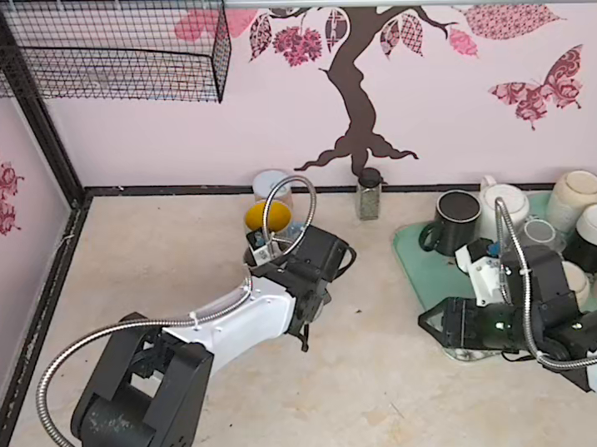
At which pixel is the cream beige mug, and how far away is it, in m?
(578, 189), 1.106 m
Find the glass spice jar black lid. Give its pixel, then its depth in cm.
(370, 180), 112.9 cm
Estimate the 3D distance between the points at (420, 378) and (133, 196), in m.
0.687
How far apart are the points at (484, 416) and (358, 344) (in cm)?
23.1
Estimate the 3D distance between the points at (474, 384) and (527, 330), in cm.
32.2
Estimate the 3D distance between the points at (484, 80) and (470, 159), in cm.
18.8
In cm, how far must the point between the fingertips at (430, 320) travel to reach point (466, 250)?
12.2
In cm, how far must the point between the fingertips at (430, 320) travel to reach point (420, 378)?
14.7
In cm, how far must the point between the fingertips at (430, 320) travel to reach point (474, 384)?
17.3
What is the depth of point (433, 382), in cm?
96.7
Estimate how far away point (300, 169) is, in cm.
123.9
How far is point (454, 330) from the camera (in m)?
0.780
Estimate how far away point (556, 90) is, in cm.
113.8
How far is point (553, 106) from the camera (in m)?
1.164
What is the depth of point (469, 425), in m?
0.922
